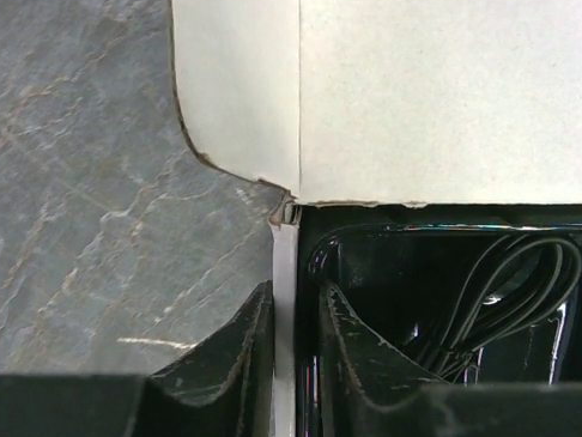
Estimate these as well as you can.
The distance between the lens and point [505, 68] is 0.12 meters.
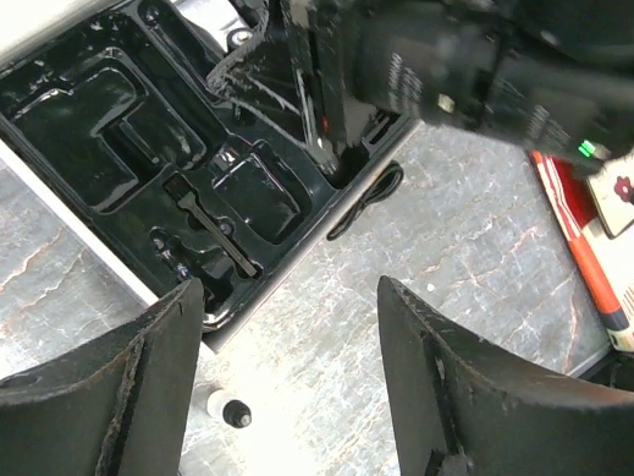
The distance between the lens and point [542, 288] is 0.53 meters.
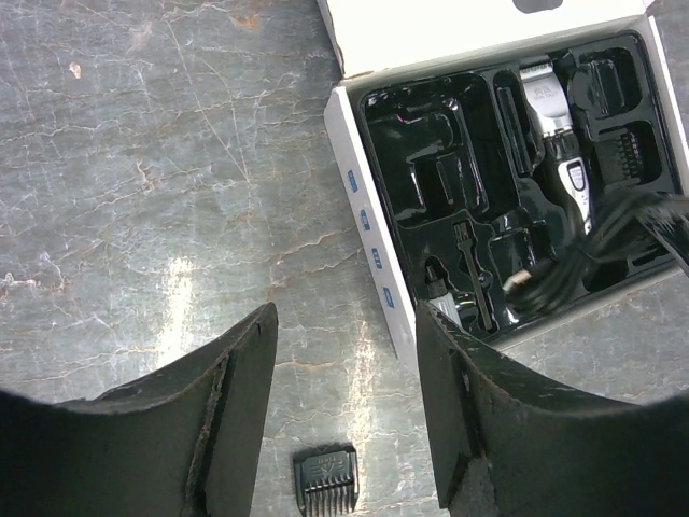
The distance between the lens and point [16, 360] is 0.28 meters.
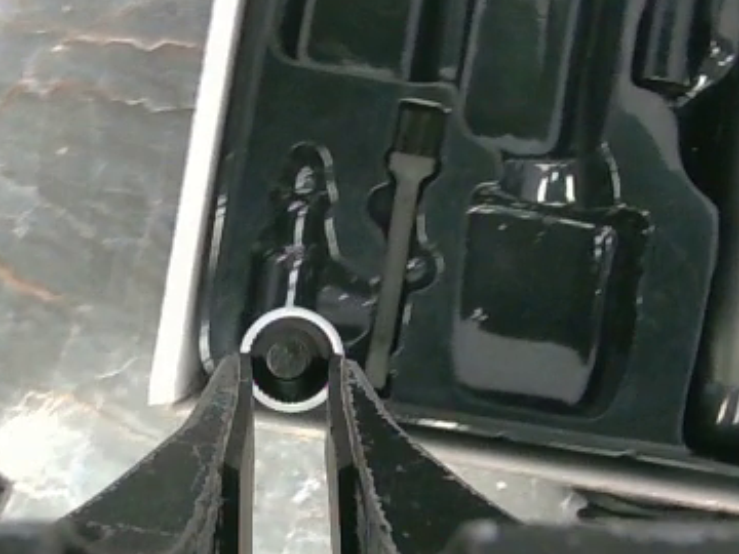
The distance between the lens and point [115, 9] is 0.28 meters.
